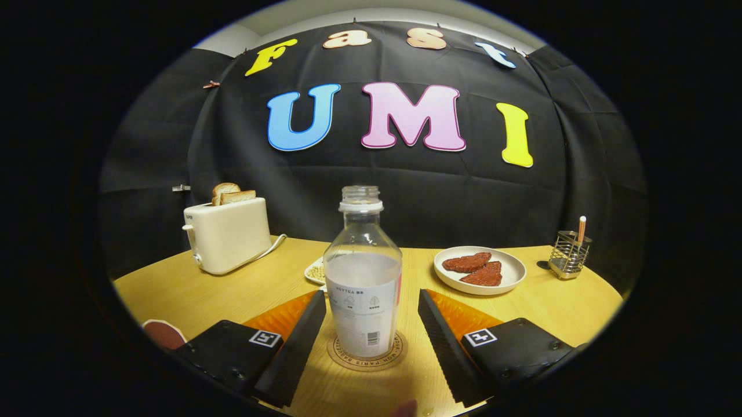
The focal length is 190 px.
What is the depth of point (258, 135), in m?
0.60
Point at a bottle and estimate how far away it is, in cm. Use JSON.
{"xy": [363, 275], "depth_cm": 11.1}
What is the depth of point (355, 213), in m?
0.12
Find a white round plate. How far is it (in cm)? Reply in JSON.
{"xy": [510, 278], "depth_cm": 28.2}
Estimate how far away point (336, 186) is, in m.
0.61
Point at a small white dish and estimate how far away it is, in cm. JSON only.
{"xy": [315, 271], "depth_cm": 34.2}
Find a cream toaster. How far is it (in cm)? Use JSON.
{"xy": [228, 234], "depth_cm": 31.5}
